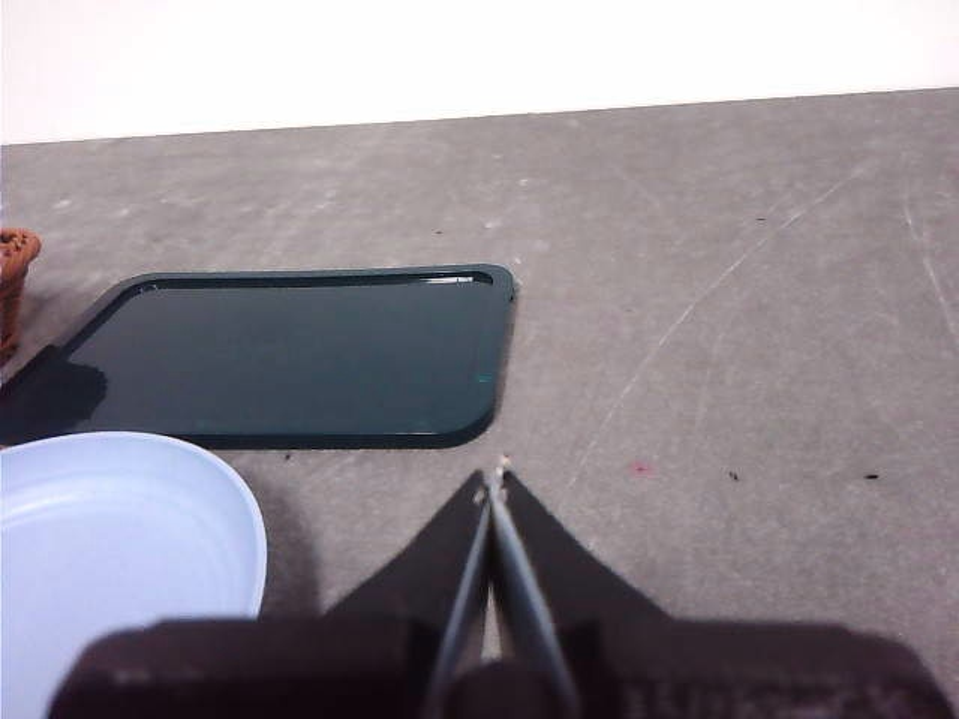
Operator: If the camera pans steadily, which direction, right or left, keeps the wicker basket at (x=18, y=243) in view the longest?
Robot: left
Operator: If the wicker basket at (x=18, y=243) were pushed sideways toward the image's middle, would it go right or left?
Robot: right
